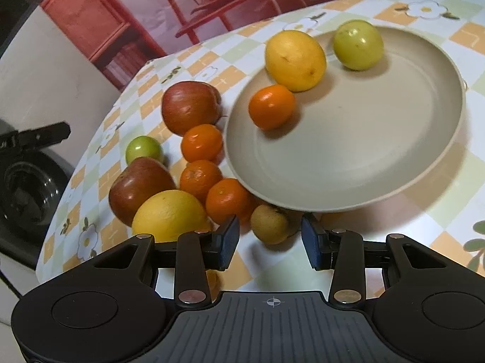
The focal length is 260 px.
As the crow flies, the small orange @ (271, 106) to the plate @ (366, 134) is 0.08m.
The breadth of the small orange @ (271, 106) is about 0.04m.
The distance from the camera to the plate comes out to 0.19m.
